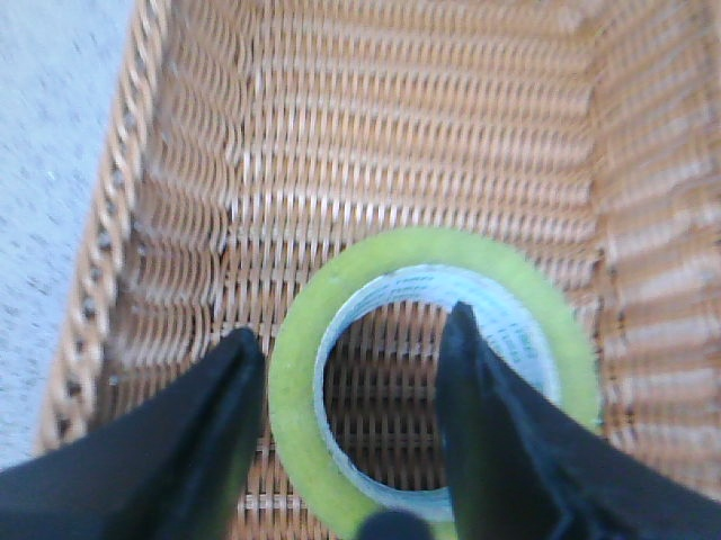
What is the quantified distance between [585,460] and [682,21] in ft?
0.78

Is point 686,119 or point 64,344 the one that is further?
point 686,119

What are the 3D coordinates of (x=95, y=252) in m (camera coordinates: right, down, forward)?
(-0.091, 0.003, 0.190)

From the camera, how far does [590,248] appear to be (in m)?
0.26

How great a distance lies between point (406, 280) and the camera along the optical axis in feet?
0.67

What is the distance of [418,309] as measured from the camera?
0.25 metres

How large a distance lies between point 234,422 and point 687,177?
0.693 ft

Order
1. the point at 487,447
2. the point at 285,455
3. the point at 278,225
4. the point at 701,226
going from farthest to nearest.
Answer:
the point at 278,225 → the point at 701,226 → the point at 285,455 → the point at 487,447

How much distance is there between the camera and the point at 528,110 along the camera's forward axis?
0.28m

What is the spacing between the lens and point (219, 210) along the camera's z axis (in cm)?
24.4

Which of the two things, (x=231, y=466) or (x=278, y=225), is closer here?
(x=231, y=466)

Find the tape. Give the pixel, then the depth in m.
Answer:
(434, 246), 0.198 m

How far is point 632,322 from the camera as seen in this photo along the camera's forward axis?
0.23m

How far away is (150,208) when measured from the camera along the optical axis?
0.21 metres

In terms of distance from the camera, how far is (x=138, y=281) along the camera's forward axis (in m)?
0.20

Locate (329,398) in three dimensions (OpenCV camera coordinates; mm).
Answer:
(-13, 65, 233)

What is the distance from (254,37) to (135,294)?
0.15 meters

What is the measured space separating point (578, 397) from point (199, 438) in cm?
14.8
